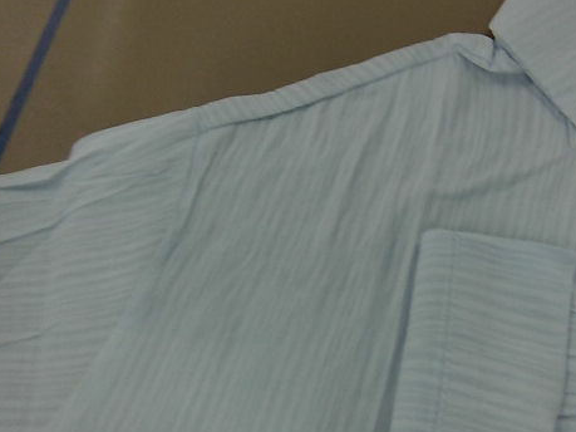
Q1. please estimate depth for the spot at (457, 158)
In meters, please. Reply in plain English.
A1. Looking through the camera, the spot at (457, 158) is about 0.261 meters away.

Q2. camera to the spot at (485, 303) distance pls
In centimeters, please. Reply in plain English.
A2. From the lens, the spot at (485, 303) is about 23.5 centimeters away.

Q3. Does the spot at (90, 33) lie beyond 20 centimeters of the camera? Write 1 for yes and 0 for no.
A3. 1

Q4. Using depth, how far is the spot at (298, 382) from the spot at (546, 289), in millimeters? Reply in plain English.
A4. Taking depth into account, the spot at (298, 382) and the spot at (546, 289) are 111 millimeters apart.

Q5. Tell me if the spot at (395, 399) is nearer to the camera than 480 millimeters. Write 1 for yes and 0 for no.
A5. 1

